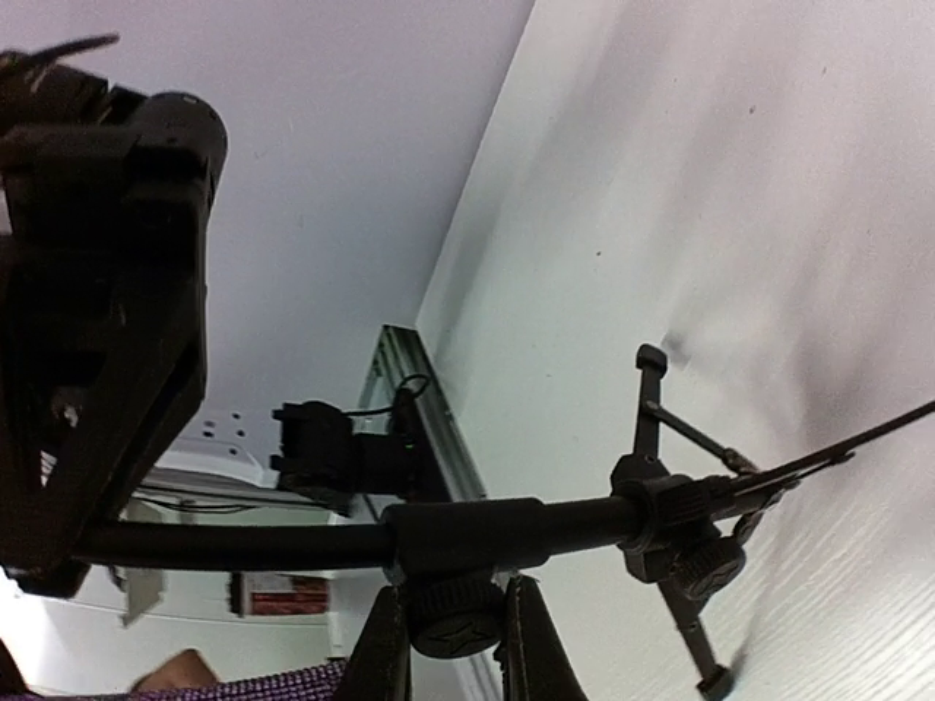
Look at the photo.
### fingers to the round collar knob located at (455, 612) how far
0.005 m

